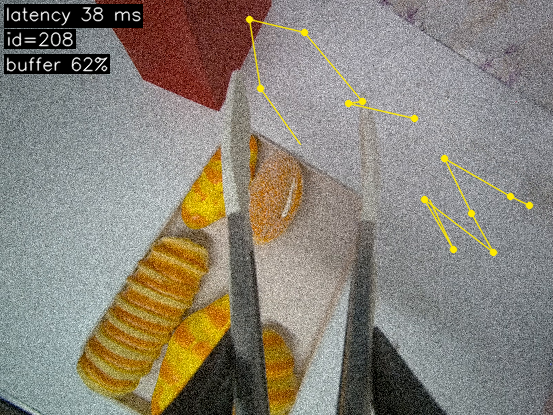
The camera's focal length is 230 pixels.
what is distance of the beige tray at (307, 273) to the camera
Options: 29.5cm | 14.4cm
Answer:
29.5cm
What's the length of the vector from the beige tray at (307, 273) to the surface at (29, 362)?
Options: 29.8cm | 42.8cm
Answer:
29.8cm
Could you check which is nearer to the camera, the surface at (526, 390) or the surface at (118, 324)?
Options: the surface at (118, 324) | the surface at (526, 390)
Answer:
the surface at (118, 324)
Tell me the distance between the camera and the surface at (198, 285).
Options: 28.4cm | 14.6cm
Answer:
28.4cm
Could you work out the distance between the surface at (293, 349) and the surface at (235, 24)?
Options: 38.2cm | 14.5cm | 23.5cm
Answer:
38.2cm
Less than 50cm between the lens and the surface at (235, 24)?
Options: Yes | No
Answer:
Yes
